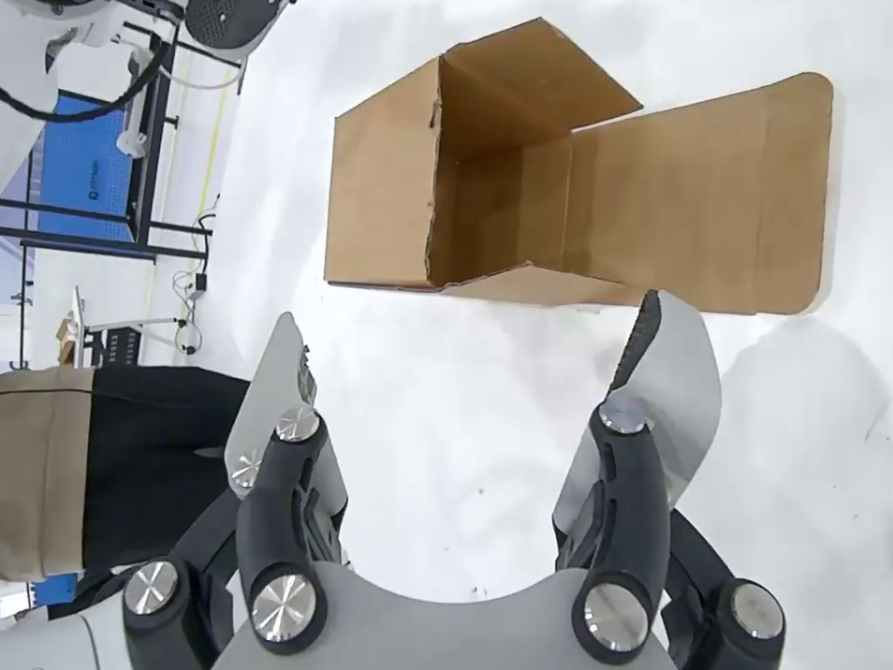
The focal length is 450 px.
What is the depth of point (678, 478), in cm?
8.5
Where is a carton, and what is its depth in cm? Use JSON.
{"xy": [487, 175], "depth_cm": 24.1}
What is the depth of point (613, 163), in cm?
19.1
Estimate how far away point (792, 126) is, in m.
0.141
